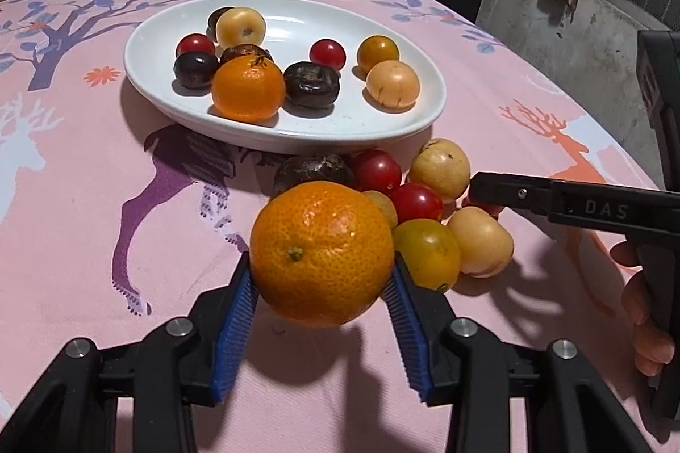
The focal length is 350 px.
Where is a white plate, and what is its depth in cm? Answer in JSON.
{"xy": [295, 22], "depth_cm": 34.6}
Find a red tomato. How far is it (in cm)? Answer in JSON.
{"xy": [415, 199], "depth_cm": 17.7}
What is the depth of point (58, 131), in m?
0.19
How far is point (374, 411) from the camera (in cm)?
11.9
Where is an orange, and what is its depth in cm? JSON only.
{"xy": [320, 243], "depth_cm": 9.7}
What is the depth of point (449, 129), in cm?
28.0
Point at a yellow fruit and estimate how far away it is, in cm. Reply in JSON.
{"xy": [484, 243], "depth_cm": 15.7}
